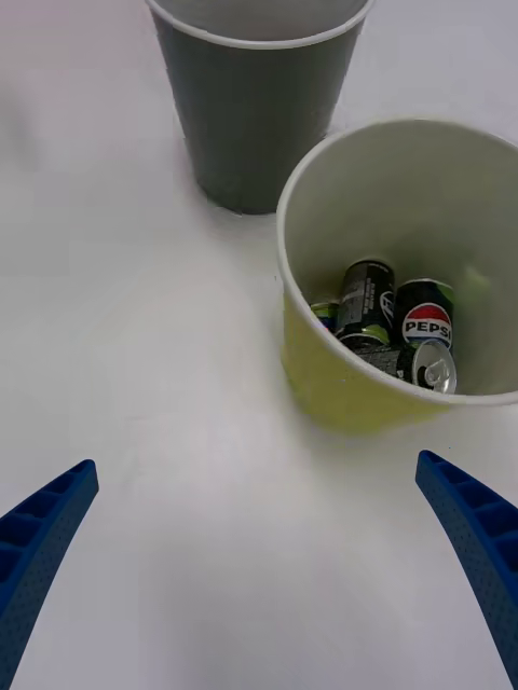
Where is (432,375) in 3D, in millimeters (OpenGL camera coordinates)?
(143, -22, -340)

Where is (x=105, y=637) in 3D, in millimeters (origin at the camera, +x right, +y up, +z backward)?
(-128, -248, -358)

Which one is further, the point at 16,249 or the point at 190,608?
the point at 16,249

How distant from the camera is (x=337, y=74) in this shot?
0.382 meters

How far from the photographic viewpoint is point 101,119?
0.583m

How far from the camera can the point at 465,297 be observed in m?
0.386

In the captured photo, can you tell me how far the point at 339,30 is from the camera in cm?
32.9

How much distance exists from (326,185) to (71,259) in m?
0.323

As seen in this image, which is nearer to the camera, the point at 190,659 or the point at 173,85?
the point at 190,659

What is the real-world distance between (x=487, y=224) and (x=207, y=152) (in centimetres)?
29.1

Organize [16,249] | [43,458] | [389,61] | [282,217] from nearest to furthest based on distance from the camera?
[282,217] < [43,458] < [16,249] < [389,61]

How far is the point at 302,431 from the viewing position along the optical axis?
0.436 meters

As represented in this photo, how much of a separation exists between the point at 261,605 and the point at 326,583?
62 mm

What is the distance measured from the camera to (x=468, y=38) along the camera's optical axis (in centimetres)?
67.4

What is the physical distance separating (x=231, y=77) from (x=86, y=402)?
1.086ft

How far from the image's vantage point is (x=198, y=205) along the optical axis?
0.538m

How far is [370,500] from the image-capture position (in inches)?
16.25

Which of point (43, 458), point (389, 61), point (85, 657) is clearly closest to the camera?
point (85, 657)

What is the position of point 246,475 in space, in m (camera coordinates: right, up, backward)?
(-0.008, -0.126, -0.417)

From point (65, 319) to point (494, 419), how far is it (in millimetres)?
475

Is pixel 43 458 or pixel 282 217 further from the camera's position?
pixel 43 458

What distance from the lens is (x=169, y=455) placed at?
420 mm

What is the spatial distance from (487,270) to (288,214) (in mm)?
192
